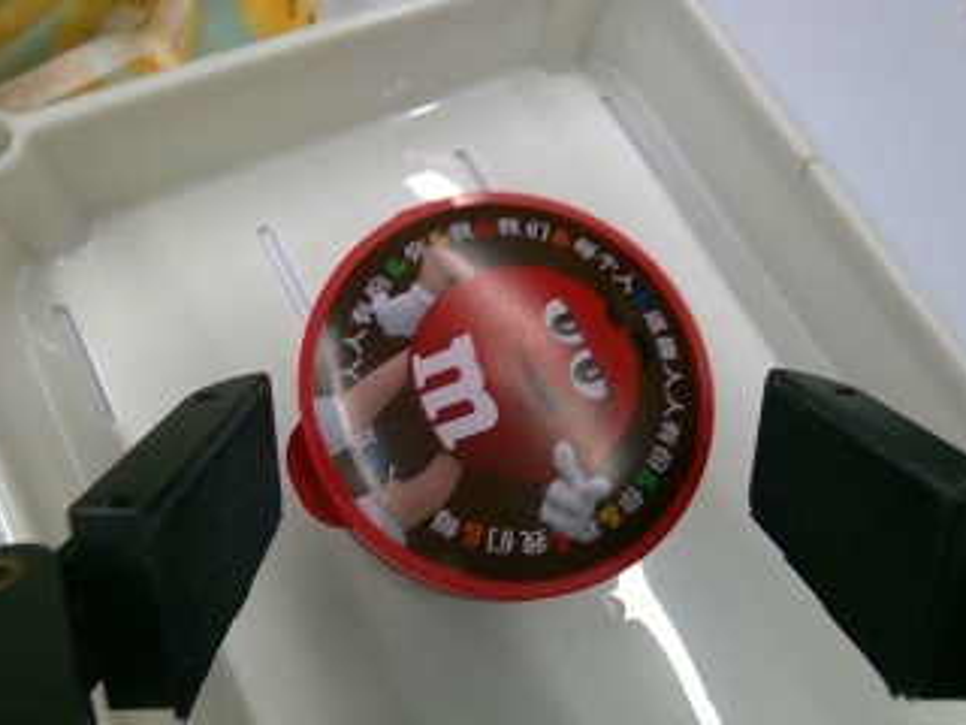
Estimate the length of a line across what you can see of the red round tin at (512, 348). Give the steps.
Real span: about 6.3 cm
Edge pixels: (477, 597), (534, 197)
Apparent span = sqrt((534 - 477)^2 + (597 - 197)^2) = 404 px
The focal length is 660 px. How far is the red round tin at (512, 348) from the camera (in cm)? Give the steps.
Distance = focal length * real span / apparent span = 660 * 6.3 / 404 = 10.3 cm
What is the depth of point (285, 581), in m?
0.157
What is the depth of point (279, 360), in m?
0.173
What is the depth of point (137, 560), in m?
0.062
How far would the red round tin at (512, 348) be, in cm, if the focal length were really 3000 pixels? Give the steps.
Distance = focal length * real span / apparent span = 3000 * 6.3 / 404 = 46.8 cm
